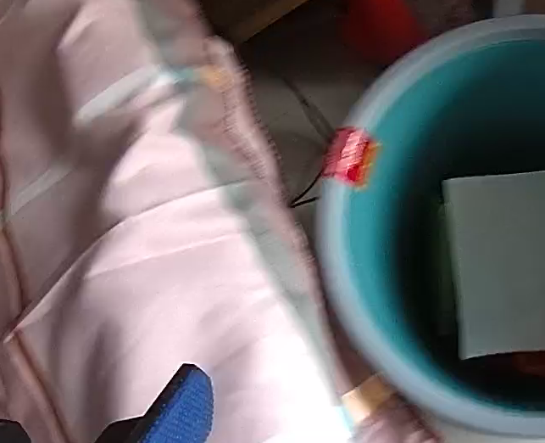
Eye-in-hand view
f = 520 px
1. Can you tell if the spot at 180,126 is closer to the camera than the spot at 280,60?
yep
2. I'd like the distance from the camera to the spot at 61,359. I need it in cm. Number only.
24.6
3. From the camera's point of view, is the spot at 133,162 more than 10 centimetres away?
yep
4. What's the range from the camera to the spot at 219,180? I need it in cm. Number only.
25.4
